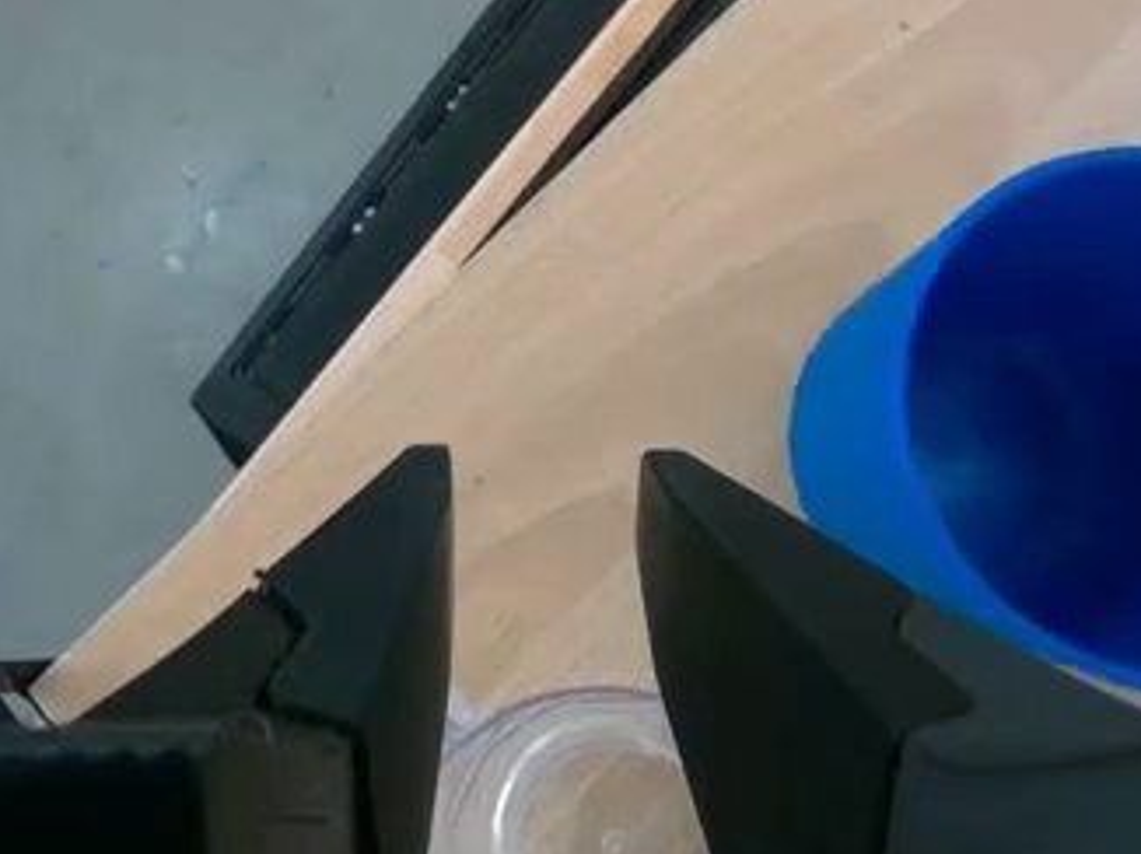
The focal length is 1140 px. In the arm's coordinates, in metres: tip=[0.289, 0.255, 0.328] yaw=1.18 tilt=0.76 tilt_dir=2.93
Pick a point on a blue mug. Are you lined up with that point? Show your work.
Blue mug: at (1128, 404)
Going straight down, the gripper lands at: (619, 663)
Error right in the image ~ 0.121 m
Error up in the image ~ 0.051 m
Image right, in the arm's axes = (cos(yaw), sin(yaw)) = (cos(1.18), sin(1.18)) = (0.381, 0.925)
Image up, in the arm's axes = (-sin(yaw), cos(yaw)) = (-0.925, 0.381)
Move = error right * image right + error up * image up = 0.121 * (0.381, 0.925) + 0.051 * (-0.925, 0.381) = (-0.001, 0.131) m
New position = tip + move = (0.289, 0.255) + (-0.001, 0.131) = (0.288, 0.386) m
Distance to move = sqrt((-0.001)**2 + 0.131**2) = 0.131 m
Lined up (within 0.02 m)? 0.131 >= 0.02, so no
